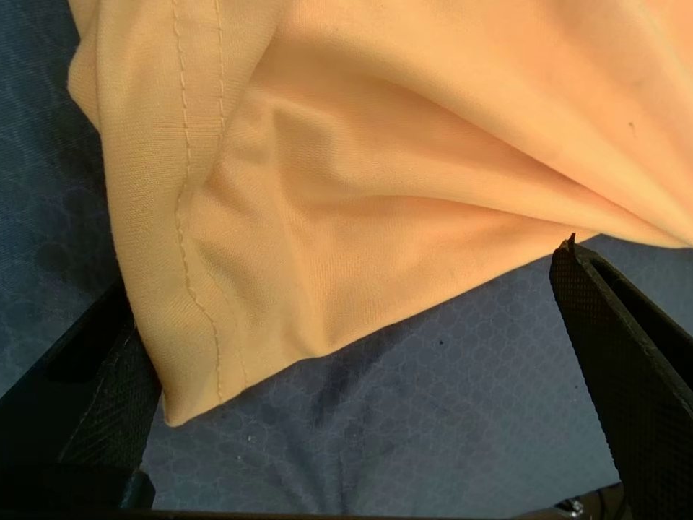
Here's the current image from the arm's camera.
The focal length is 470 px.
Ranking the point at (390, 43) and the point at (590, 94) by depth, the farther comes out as the point at (590, 94).
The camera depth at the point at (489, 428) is 20.4 centimetres.
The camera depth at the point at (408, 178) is 12.9 centimetres.
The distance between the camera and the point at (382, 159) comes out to 12.6 centimetres.
